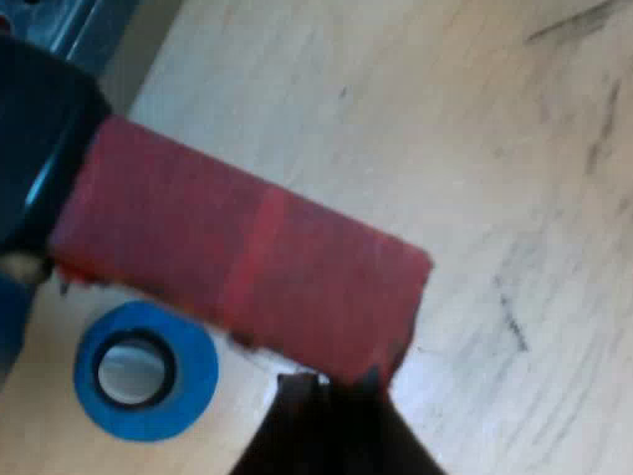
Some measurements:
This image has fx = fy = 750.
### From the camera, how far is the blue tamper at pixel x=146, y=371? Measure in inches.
8.3 inches

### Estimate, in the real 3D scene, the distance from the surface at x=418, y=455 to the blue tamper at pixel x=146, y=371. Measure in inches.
5.4 inches

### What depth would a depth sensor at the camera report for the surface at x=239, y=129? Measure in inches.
11.8 inches

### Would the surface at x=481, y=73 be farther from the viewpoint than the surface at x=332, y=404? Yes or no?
yes

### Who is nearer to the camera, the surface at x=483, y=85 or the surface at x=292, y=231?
the surface at x=292, y=231

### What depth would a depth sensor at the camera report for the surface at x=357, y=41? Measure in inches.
12.3 inches

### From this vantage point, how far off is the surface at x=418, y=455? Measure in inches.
3.5 inches

